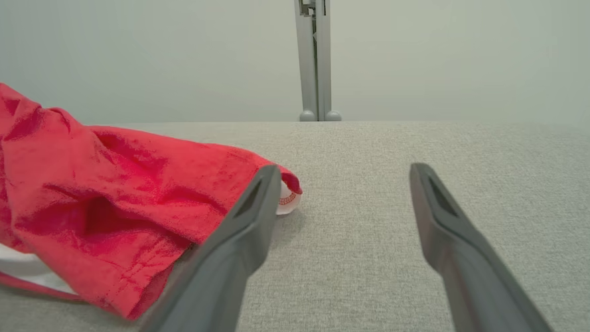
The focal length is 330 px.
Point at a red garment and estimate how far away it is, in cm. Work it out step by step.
Pixel: (72, 204)
Opposite edges: (46, 293), (91, 126)
Apparent size = sqrt((91 - 46)^2 + (293 - 126)^2) = 173 px
Real size ≈ 12.3 cm
Depth = focal length * real size / apparent size = 330 * 12.3 / 173 = 23.5 cm
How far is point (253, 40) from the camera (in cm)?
75.6
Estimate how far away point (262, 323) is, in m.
0.21
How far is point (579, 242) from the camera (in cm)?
26.4
